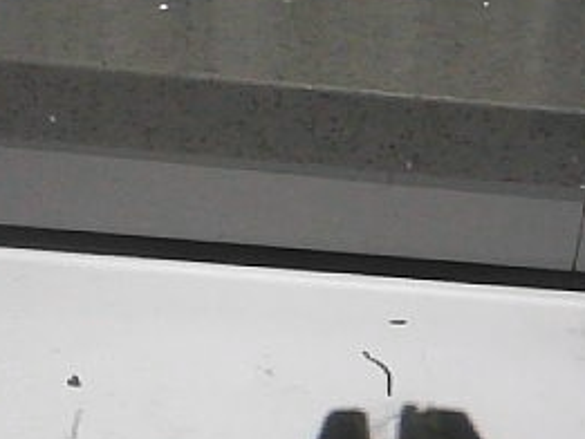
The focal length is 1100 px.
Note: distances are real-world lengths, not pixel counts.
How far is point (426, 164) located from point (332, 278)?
73mm

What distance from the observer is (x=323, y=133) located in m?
0.518

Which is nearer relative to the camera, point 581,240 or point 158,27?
point 581,240

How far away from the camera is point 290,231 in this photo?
546mm

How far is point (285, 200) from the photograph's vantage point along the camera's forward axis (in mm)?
538

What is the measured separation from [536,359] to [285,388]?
4.50 inches

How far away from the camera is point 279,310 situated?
1.672 ft

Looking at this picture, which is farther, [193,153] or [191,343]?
[193,153]

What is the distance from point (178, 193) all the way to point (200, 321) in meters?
0.075

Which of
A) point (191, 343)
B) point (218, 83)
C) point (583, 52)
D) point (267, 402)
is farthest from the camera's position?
point (583, 52)

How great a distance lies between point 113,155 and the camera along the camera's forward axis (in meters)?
0.535

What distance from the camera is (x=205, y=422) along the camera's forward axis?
1.406 ft

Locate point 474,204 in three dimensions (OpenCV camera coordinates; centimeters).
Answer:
(8.8, -0.7, 52.9)

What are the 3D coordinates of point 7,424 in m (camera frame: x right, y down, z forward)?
(-0.105, 0.076, 0.422)

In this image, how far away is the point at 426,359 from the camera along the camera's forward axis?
1.560 feet

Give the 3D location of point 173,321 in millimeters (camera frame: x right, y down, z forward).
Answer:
(-52, 45, 495)

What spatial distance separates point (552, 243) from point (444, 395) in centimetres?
12.3

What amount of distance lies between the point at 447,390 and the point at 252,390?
0.081 metres

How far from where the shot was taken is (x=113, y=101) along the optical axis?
0.521 meters

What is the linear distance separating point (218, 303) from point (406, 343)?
90mm

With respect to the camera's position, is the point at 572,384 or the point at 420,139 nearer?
the point at 572,384

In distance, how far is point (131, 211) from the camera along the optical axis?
1.797 ft

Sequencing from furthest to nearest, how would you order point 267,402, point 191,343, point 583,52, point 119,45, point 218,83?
point 583,52 → point 119,45 → point 218,83 → point 191,343 → point 267,402
